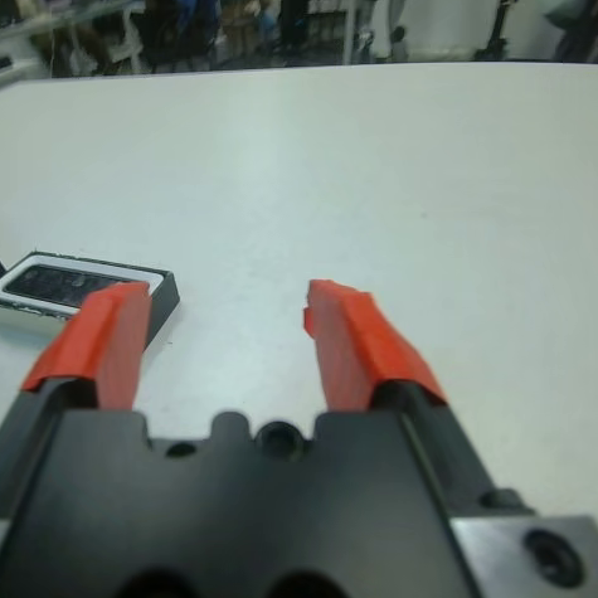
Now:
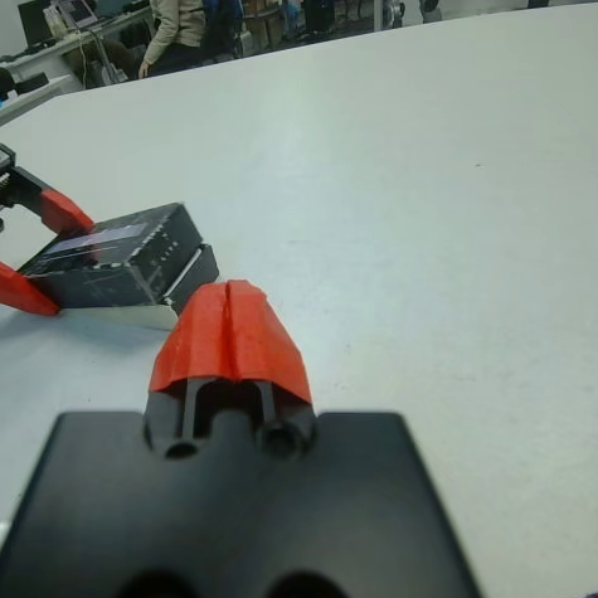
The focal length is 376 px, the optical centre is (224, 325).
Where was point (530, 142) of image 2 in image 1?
[472, 197]
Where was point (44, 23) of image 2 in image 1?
[13, 2]
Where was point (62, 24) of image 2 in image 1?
[32, 5]
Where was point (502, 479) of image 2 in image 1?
hidden
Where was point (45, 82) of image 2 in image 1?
[9, 64]
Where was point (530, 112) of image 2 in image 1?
[475, 166]
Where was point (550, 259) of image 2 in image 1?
[480, 314]
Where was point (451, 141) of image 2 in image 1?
[403, 187]
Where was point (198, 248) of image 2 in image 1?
[160, 275]
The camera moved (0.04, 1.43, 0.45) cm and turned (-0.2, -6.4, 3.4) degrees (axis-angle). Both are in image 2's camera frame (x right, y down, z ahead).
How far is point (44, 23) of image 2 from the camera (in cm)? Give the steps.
In image 1: (13, 2)
Lens distortion: too large to triangulate
Depth by eye ≈ 199.4 cm
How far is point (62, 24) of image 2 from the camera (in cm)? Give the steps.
In image 1: (32, 5)
Lens distortion: too large to triangulate
Depth by eye ≈ 202.4 cm
